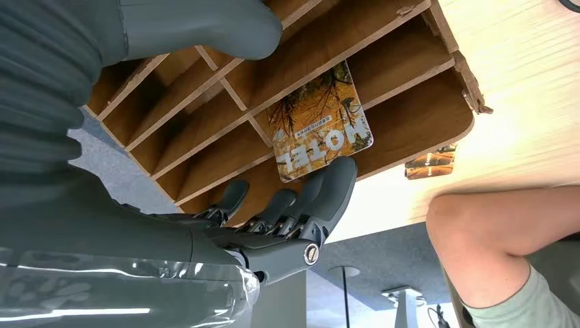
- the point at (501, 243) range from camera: 301 millimeters
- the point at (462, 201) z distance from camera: 322 millimeters
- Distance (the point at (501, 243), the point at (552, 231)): 49 millimeters
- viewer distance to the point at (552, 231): 294 millimeters
